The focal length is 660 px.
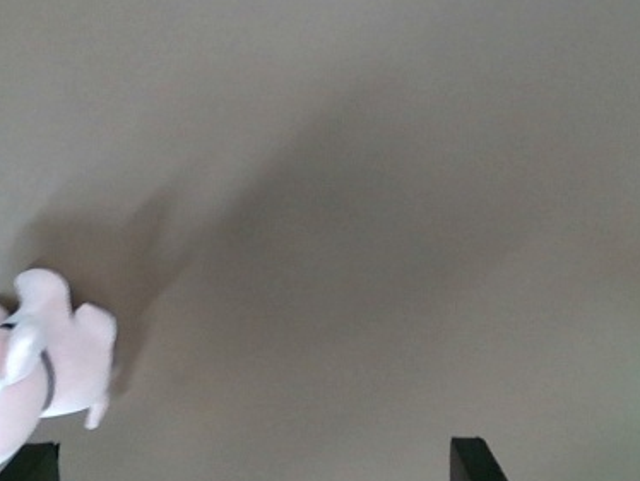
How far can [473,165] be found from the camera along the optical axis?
1.783ft

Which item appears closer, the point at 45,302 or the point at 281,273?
the point at 45,302

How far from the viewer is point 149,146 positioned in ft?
1.70

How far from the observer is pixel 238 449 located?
2.090ft

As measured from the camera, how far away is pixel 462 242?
0.57 metres

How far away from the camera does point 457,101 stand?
0.52m

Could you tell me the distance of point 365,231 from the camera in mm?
559

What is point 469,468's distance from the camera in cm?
13.5

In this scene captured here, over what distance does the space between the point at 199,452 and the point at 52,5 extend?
1.367ft

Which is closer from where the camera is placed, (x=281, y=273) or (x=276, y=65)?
(x=276, y=65)

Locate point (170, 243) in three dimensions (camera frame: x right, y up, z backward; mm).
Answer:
(-125, -3, -552)

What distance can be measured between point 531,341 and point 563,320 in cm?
3.4

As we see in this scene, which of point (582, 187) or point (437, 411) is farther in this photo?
point (437, 411)

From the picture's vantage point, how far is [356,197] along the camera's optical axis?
0.55 meters

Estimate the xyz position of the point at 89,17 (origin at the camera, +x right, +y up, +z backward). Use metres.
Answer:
(-0.171, 0.165, -0.477)

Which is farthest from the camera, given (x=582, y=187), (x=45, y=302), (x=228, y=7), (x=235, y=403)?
(x=235, y=403)

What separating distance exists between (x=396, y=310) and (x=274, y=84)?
0.738 feet

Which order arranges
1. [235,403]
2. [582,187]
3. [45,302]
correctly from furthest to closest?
[235,403], [582,187], [45,302]

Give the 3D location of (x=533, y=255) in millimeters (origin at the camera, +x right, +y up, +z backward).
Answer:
(184, -13, -579)

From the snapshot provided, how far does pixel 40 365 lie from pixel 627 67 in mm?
496

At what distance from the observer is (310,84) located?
50.8 centimetres

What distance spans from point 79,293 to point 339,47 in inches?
11.82

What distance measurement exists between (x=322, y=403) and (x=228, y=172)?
238 mm
